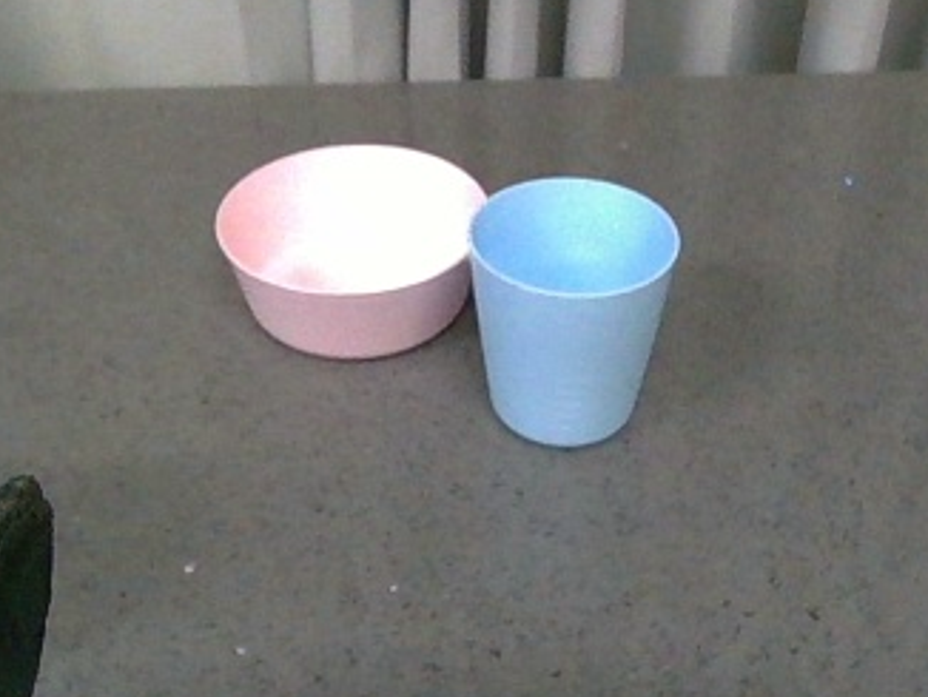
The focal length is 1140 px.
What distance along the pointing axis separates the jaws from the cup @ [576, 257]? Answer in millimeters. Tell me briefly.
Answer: Looks like 319 mm.
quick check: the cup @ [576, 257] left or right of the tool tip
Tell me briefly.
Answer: Right, no doubt.
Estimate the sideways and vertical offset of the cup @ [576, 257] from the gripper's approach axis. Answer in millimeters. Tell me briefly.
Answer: Shift 53 mm to the right and 162 mm down.
